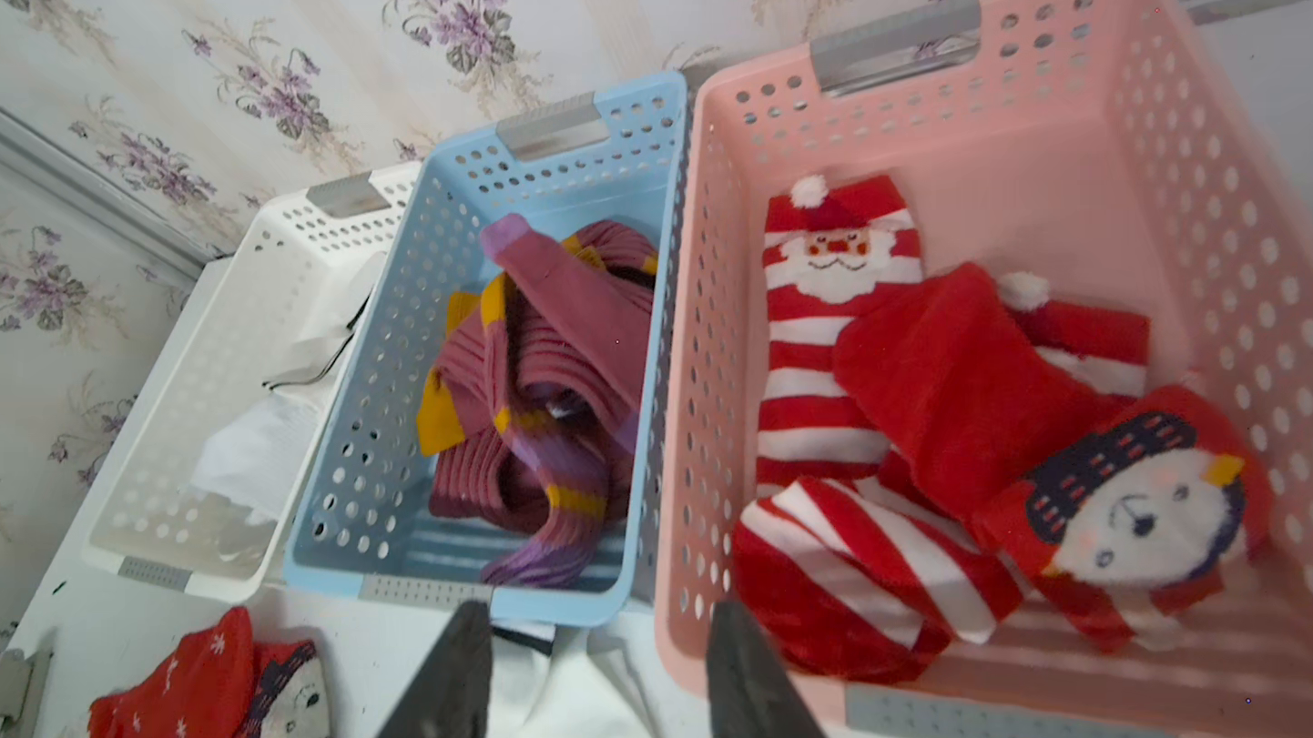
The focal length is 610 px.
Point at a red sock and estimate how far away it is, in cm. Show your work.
Pixel: (1137, 510)
Edge pixels: (1078, 441), (1196, 601)
Size in pixels = √((1196 - 1078)² + (601 - 441)²) = 199 px
Physical size ≈ 6.8 cm
Distance = focal length · physical size / size in pixels = 610 · 6.8 / 199 = 20.8 cm
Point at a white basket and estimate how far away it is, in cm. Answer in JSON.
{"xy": [318, 230], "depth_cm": 57.6}
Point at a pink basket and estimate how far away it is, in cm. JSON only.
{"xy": [1076, 158], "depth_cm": 32.2}
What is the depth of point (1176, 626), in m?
0.22
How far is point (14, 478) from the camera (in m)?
0.63
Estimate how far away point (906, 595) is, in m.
0.23
